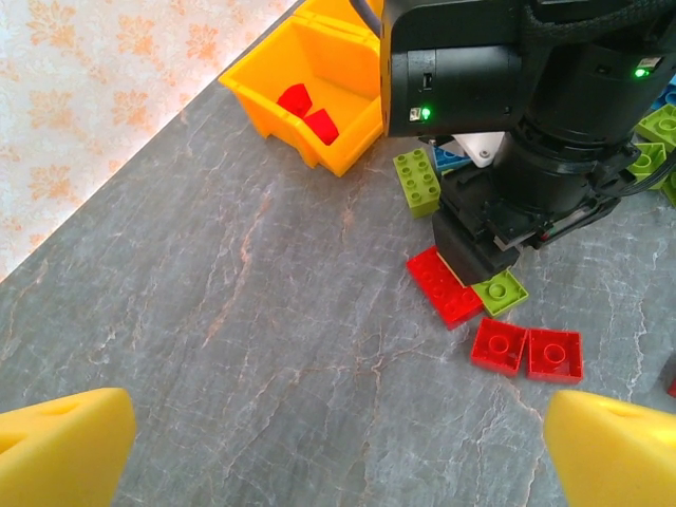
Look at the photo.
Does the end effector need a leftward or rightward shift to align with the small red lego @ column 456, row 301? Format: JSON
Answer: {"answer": "right"}
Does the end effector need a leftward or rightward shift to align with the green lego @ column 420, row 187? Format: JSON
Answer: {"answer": "right"}
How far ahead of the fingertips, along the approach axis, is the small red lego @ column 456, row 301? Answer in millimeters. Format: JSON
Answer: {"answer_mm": 204}
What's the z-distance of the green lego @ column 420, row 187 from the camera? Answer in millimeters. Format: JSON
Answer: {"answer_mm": 380}
